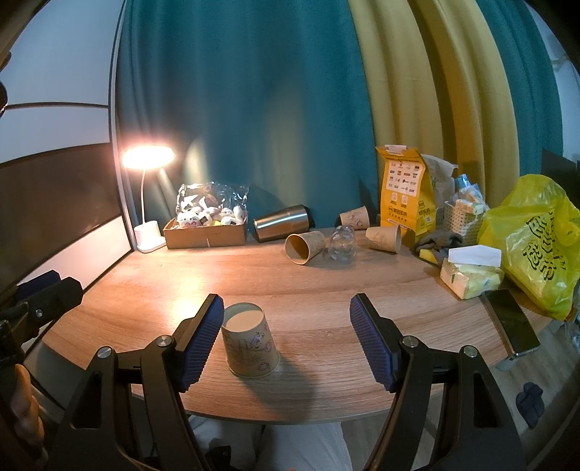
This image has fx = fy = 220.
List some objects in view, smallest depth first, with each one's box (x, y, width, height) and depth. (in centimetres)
- paper cup: [221, 303, 59, 75]; 22.8 cm
- white plastic basket: [443, 202, 42, 44]; 41.0 cm
- gray cloth: [415, 229, 48, 37]; 41.1 cm
- paper cup: [365, 225, 36, 28]; 48.9 cm
- yellow paper bag: [376, 145, 60, 100]; 49.3 cm
- paper cup: [285, 231, 41, 34]; 54.4 cm
- cardboard box: [163, 218, 84, 31]; 61.6 cm
- metal tumbler: [253, 205, 61, 37]; 62.6 cm
- white desk lamp: [123, 145, 51, 108]; 62.8 cm
- paper cup: [340, 206, 30, 24]; 64.5 cm

